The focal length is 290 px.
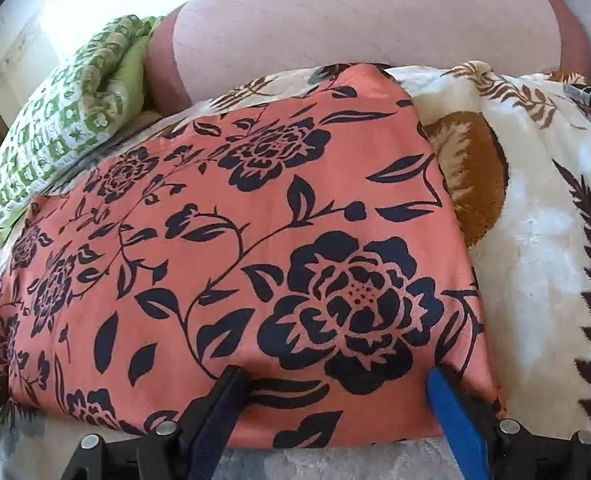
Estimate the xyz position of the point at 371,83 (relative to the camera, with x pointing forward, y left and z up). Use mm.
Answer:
(197, -53, 123)

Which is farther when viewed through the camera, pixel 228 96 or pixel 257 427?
pixel 228 96

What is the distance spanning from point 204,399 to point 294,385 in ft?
0.110

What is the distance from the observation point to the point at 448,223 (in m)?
0.110

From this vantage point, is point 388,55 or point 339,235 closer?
point 339,235

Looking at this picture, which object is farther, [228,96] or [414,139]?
[228,96]

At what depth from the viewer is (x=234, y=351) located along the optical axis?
0.360ft

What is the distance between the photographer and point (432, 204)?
0.386 ft

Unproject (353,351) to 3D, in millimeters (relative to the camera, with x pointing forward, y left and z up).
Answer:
(97, -21, -40)

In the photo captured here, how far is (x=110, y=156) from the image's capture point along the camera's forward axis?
1.260 feet

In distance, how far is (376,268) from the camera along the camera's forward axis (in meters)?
0.112

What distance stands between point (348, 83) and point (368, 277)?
0.178 m

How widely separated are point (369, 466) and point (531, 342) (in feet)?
0.292

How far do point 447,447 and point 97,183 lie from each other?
0.355 metres

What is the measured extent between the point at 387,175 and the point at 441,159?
0.073m

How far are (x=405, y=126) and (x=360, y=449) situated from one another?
0.545 feet

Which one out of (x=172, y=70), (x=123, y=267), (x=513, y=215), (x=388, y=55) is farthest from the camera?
(x=172, y=70)

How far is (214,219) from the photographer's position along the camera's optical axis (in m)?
0.159

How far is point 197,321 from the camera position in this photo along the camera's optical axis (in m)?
0.122

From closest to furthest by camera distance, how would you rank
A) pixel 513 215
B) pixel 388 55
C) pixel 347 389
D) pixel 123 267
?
pixel 347 389, pixel 513 215, pixel 123 267, pixel 388 55

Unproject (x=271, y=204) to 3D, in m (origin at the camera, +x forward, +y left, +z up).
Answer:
(0.152, 0.012, 0.019)

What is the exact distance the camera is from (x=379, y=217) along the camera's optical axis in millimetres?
124

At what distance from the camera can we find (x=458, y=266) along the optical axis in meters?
0.100
